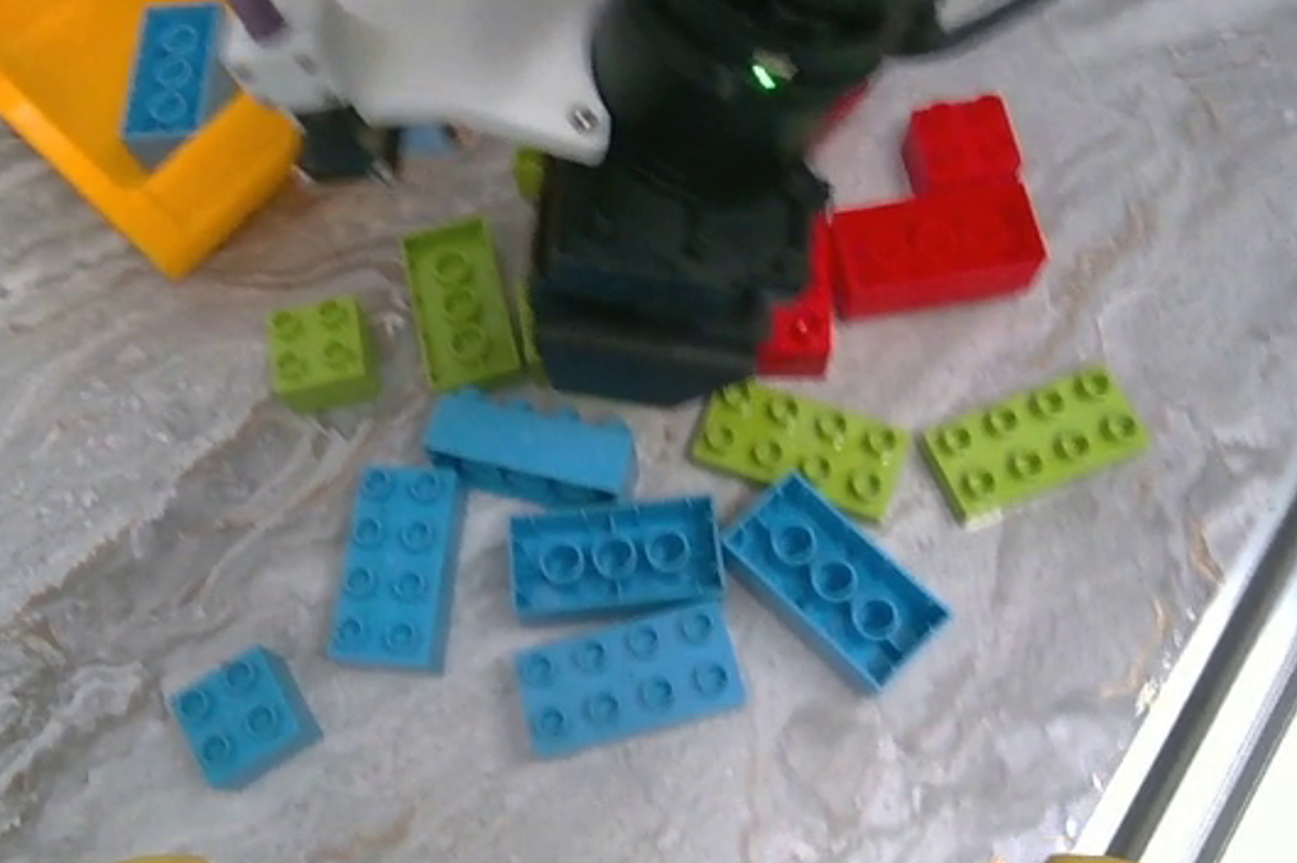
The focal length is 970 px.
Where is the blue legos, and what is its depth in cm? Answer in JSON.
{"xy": [623, 670], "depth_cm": 28.2}
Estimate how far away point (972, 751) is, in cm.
28.5
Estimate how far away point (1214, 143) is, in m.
0.340
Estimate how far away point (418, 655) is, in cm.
28.9
